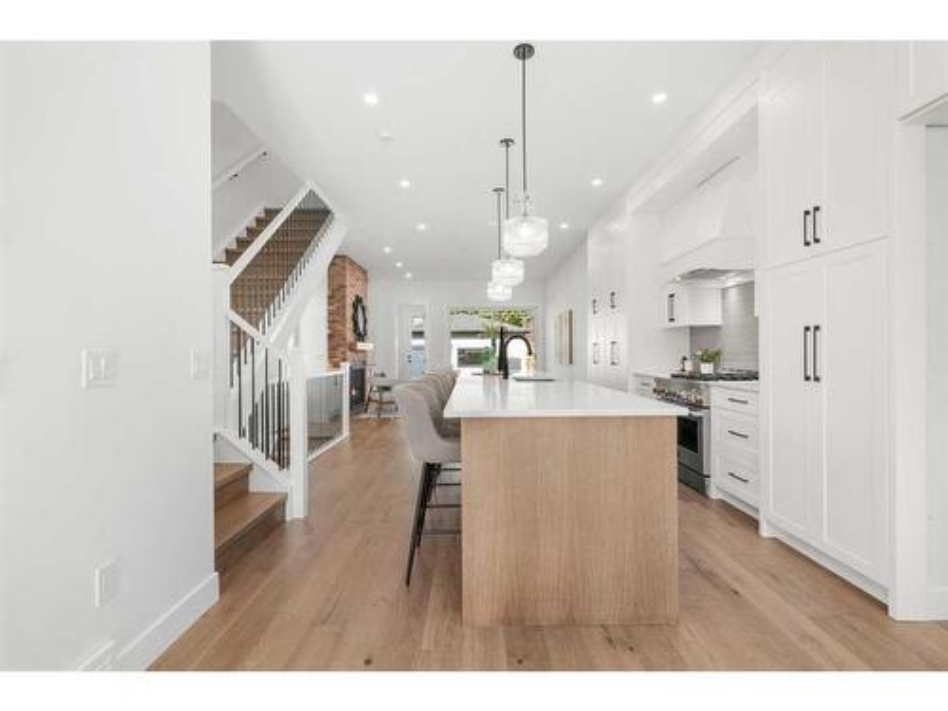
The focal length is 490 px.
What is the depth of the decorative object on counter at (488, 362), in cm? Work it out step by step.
Endpoints: (489, 346), (489, 374)
Real span: about 29.0 cm
Span in pixels = 374 - 346 = 28 px
Distance from the camera = focal length * real span / span in pixels = 490 * 29.0 / 28 = 507.5 cm
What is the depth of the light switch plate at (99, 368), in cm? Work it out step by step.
Endpoints: (99, 349), (99, 386)
Real span: about 11.1 cm
Span in pixels = 386 - 349 = 37 px
Distance from the camera = focal length * real span / span in pixels = 490 * 11.1 / 37 = 147.0 cm
